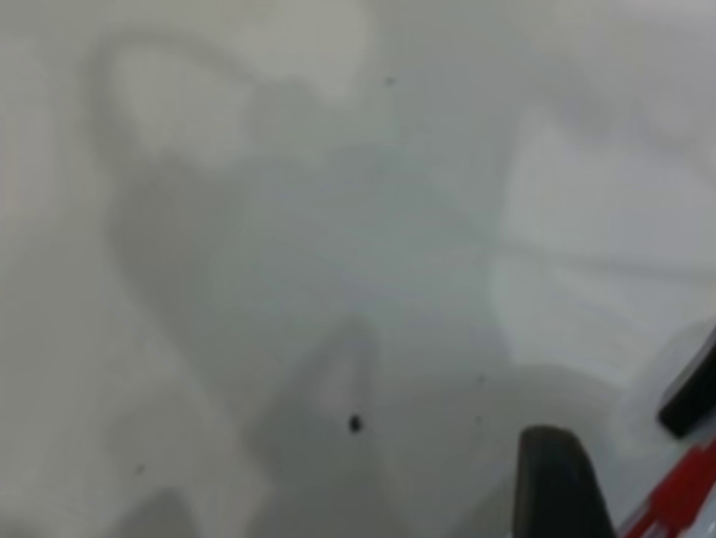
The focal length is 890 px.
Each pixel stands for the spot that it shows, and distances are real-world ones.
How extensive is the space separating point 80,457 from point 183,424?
0.025 meters

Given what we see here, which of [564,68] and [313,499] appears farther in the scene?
[564,68]

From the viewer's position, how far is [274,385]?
230mm

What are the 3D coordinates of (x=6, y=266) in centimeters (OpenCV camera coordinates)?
(-8.0, -0.1, 20.7)

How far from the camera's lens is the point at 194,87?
0.802 ft

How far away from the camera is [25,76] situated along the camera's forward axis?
0.223m

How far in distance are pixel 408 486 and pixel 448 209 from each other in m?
0.086

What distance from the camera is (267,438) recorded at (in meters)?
0.225

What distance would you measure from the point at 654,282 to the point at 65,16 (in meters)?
0.206

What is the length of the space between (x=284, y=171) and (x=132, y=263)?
0.052m

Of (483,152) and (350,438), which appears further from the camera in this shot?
(483,152)

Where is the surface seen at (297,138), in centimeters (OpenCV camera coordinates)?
(-1.7, -3.7, 25.6)

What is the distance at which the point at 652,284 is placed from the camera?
0.308 m

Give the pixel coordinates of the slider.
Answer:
(689,487)

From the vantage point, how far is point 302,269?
0.245m

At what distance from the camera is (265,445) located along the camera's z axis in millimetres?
224

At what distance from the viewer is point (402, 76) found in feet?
0.921

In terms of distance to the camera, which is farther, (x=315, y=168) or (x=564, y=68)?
(x=564, y=68)
